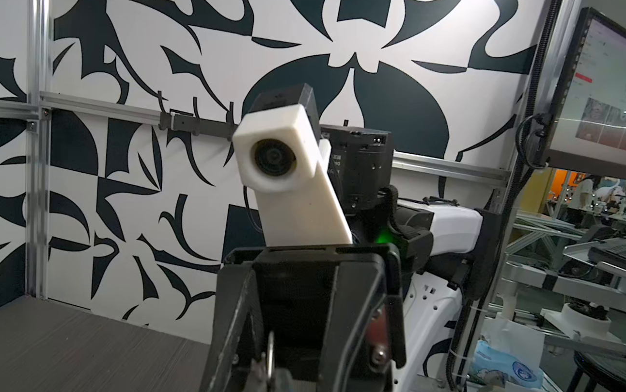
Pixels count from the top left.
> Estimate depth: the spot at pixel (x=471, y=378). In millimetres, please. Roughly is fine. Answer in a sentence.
The estimated depth of the spot at pixel (x=471, y=378) from the camera is 784 mm.
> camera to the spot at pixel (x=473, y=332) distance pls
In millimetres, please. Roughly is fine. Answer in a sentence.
The distance from the camera to the spot at pixel (x=473, y=332) is 728 mm.
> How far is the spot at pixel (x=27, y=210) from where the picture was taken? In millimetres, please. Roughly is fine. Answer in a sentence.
In this image, the depth of the spot at pixel (x=27, y=210) is roughly 696 mm.
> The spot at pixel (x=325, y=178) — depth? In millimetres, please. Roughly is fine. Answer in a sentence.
By my estimate, the spot at pixel (x=325, y=178) is 161 mm from the camera.
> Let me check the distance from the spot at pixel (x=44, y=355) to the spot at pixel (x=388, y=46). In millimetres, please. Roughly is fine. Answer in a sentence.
distance from the spot at pixel (x=44, y=355) to the spot at pixel (x=388, y=46) is roughly 867 mm
